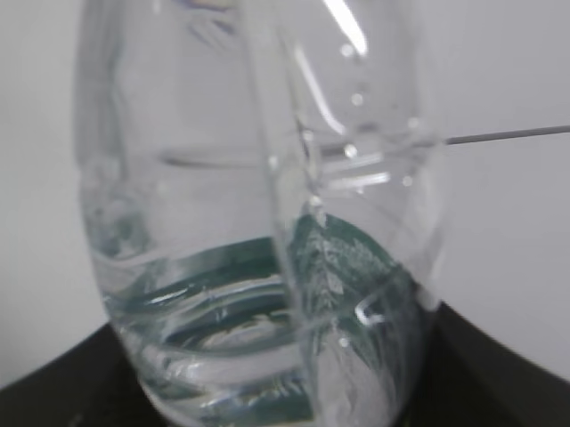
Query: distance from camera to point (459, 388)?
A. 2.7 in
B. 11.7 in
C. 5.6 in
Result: A. 2.7 in
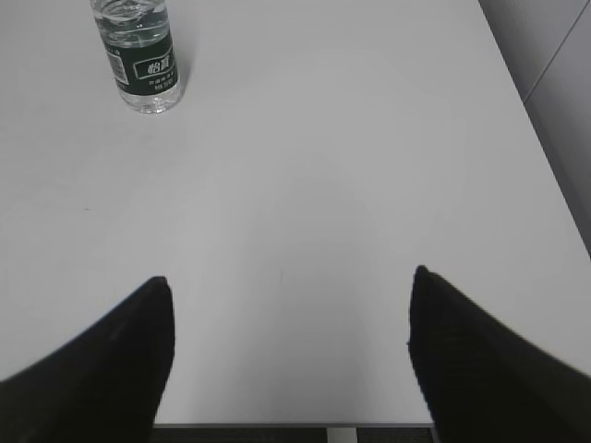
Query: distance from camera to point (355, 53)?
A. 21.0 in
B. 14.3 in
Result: A. 21.0 in
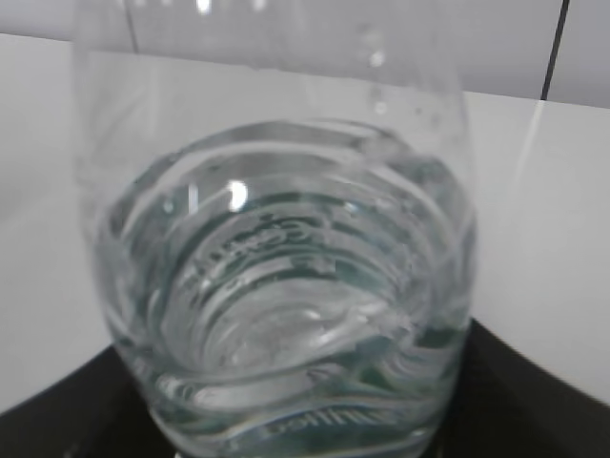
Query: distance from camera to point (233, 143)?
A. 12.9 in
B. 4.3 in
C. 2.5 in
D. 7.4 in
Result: A. 12.9 in
